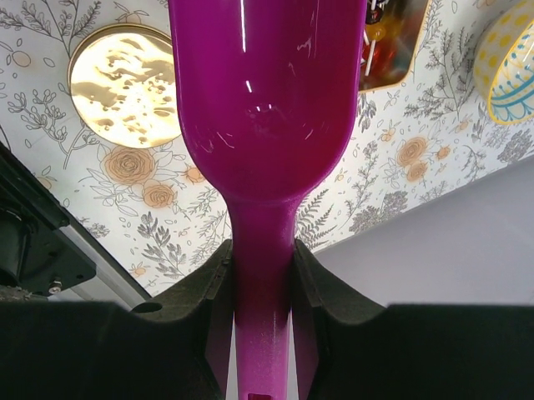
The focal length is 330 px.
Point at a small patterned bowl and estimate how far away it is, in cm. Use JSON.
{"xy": [505, 54], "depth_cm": 25.8}
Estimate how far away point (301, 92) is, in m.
0.10
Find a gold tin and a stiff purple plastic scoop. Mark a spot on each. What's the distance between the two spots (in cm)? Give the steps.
Gold tin: at (121, 67), depth ≈ 20.6 cm
Stiff purple plastic scoop: at (268, 70), depth ≈ 10.0 cm
Offset in the image plane ≈ 10.3 cm
Depth offset = 20.6 − 10.0 = 10.6 cm
Distance = √(offset in the image plane² + depth offset²) = √(10.3² + 10.6²) = 14.8 cm
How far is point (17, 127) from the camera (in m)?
0.22
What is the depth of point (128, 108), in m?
0.22
